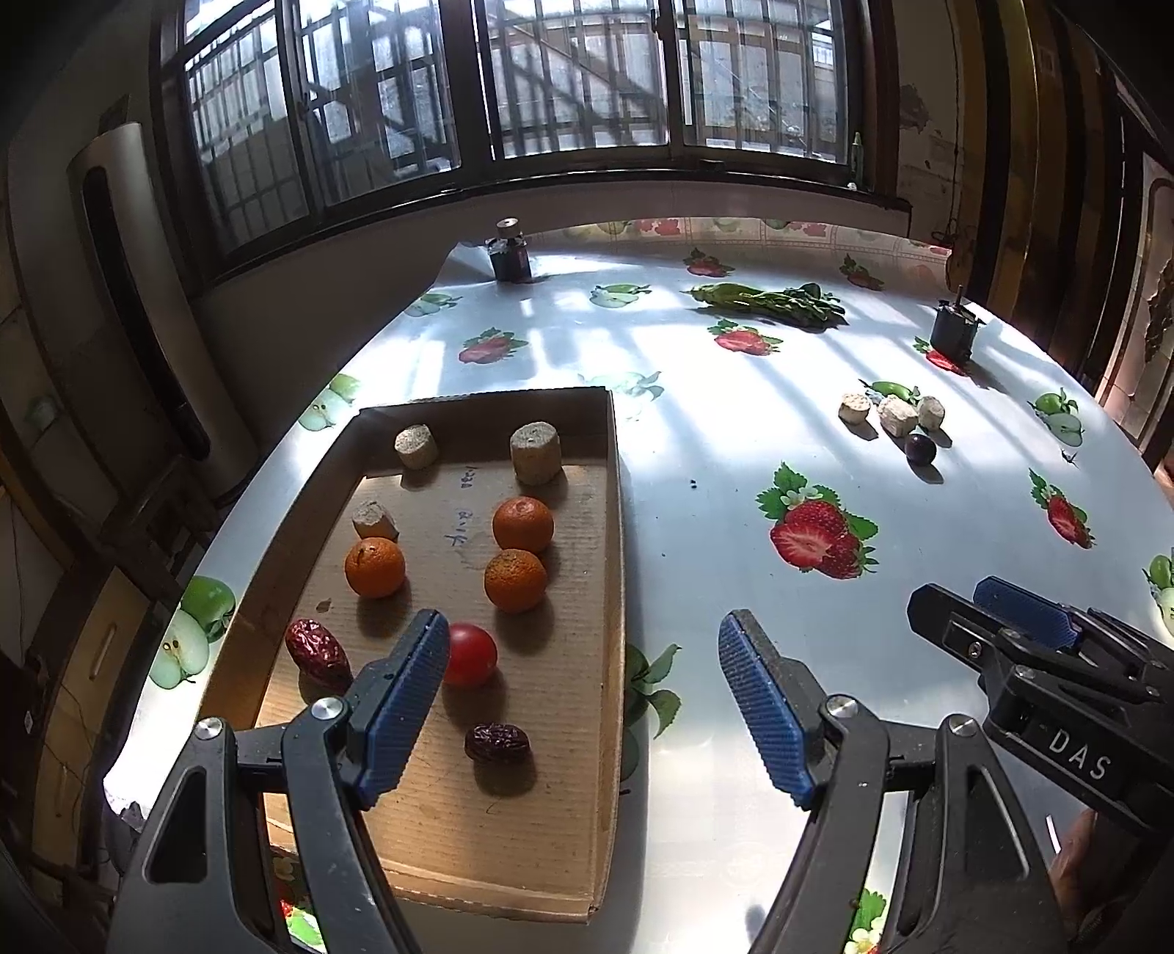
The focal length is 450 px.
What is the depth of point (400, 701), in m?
0.081
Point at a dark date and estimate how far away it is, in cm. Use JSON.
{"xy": [491, 743], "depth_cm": 15.9}
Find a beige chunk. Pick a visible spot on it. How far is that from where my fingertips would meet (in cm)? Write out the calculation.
Where the fingertips would meet: at (584, 612), depth ≈ 13.1 cm
Beige chunk: at (536, 452), depth ≈ 27.4 cm
Ahead = object depth - fingertip depth = 27.4 - 13.1 = 14.3 cm
Right of the fingertips ≈ -3.0 cm
Down from the fingertips ≈ -6.0 cm
Straight-line distance = sqrt(ahead^2 + right^2 + down^2) = sqrt(14.3^2 + (-3.0)^2 + (-6.0)^2) = 15.8 cm
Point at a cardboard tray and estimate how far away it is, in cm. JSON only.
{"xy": [511, 842], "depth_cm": 14.1}
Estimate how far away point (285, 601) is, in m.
0.228
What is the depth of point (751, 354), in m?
0.399
